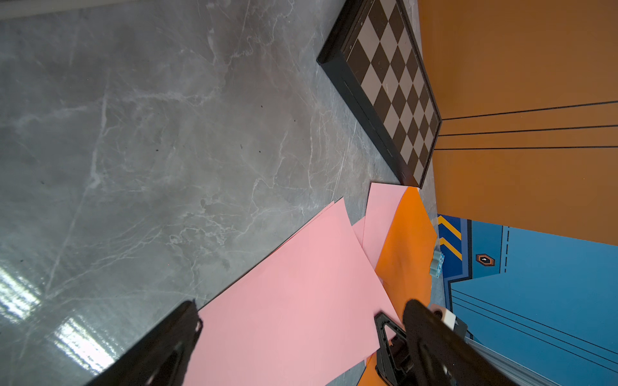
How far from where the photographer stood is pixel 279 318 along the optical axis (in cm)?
27.3

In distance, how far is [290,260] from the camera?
0.901 feet

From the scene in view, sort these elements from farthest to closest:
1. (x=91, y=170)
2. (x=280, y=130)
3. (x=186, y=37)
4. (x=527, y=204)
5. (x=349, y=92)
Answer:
(x=527, y=204) → (x=349, y=92) → (x=280, y=130) → (x=186, y=37) → (x=91, y=170)

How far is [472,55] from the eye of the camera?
0.420 m

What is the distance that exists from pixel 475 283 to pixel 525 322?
15.2 centimetres

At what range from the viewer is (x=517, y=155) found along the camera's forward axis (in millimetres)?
455

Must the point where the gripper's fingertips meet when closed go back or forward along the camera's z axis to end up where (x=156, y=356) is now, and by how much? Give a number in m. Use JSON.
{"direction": "back", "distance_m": 0.027}

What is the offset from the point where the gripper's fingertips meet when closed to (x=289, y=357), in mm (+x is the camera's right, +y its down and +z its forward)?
(-17, 162, 197)

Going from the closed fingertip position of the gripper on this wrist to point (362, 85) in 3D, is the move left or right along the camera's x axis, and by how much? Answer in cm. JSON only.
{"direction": "right", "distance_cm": 7.6}

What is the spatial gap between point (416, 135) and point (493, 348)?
91.4 centimetres

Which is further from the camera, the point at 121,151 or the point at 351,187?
the point at 351,187

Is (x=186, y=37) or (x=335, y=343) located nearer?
(x=186, y=37)

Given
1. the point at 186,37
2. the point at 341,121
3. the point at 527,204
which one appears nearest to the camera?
the point at 186,37

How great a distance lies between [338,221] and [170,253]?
0.729 ft

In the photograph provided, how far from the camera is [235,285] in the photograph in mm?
228

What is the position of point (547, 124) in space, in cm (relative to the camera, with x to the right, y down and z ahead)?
(45.7, -11.4, 40.1)

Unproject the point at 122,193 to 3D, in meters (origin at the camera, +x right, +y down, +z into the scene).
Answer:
(-0.133, 0.002, 0.160)

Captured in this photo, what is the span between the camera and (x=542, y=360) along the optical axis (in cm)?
68.2

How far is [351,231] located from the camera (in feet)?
1.163

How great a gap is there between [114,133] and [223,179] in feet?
0.277

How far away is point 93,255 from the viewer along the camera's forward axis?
0.504ft

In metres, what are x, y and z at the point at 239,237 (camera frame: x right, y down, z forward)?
(-0.066, 0.047, 0.225)

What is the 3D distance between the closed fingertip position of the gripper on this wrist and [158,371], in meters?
0.054

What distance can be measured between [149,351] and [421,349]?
0.324 feet

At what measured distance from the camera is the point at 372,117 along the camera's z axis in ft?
1.025

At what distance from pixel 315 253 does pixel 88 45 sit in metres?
0.285
